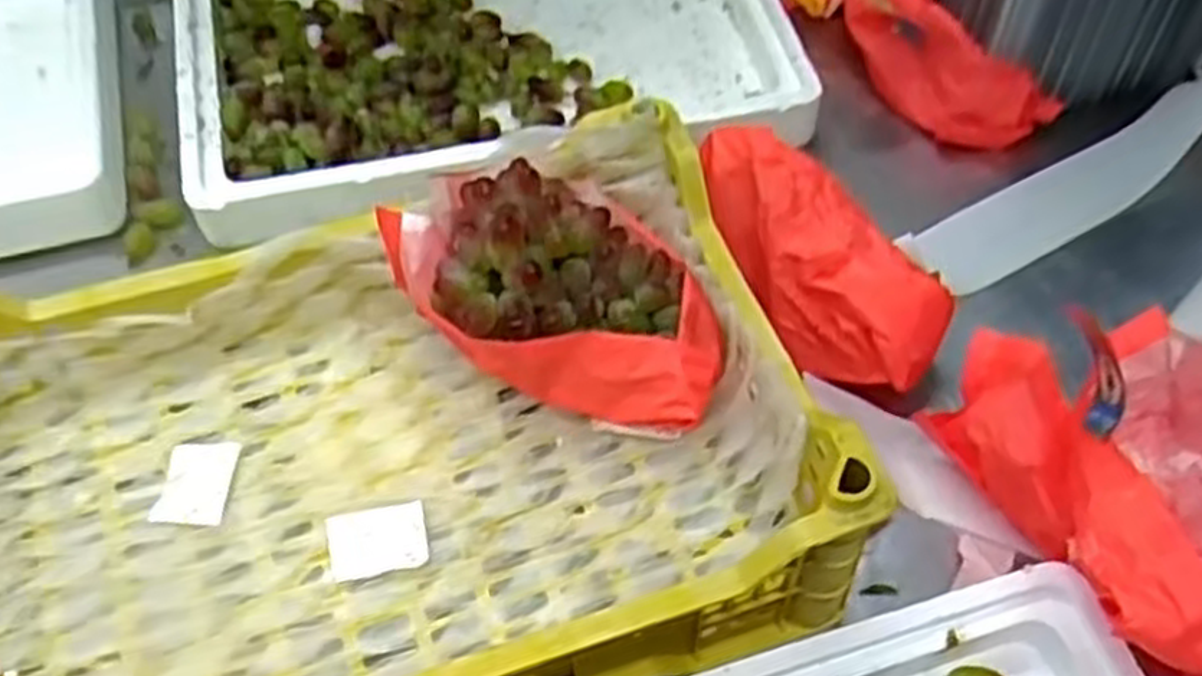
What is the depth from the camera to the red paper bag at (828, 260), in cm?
65.8
